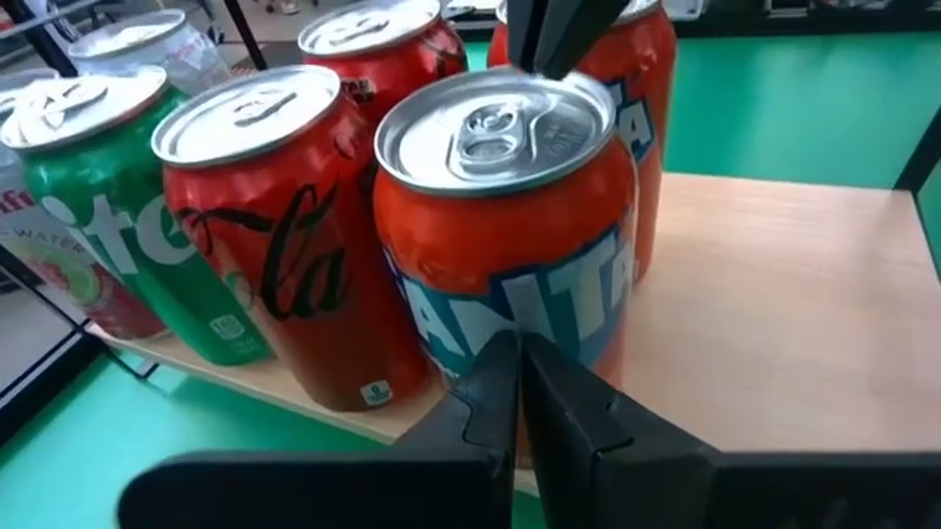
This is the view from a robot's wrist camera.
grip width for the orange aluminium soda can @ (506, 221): 6 centimeters
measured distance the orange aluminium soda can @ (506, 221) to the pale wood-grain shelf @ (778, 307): 17 centimeters
